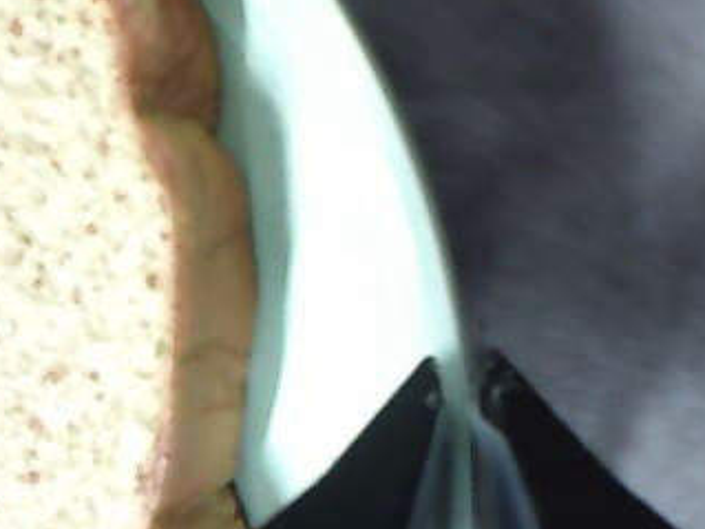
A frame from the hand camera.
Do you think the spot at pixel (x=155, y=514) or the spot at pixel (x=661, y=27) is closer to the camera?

The spot at pixel (x=661, y=27).

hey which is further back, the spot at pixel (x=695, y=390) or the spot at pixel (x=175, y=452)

The spot at pixel (x=175, y=452).

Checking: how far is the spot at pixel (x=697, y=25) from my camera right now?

11.8 centimeters.

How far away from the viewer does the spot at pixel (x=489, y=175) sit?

13.7 centimeters.

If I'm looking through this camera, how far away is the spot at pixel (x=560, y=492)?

9.4 centimeters.

